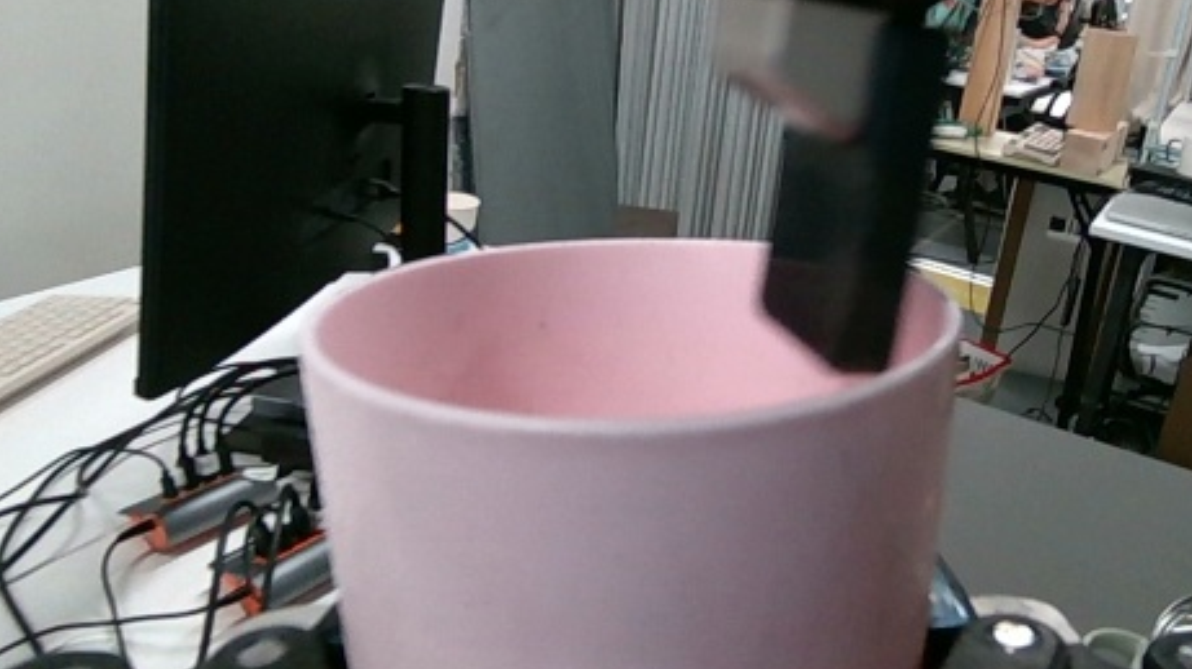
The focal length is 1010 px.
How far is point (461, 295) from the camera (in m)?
0.130
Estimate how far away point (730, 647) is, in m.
0.084
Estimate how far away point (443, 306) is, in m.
0.127
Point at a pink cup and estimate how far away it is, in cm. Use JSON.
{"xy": [629, 530], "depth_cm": 7.9}
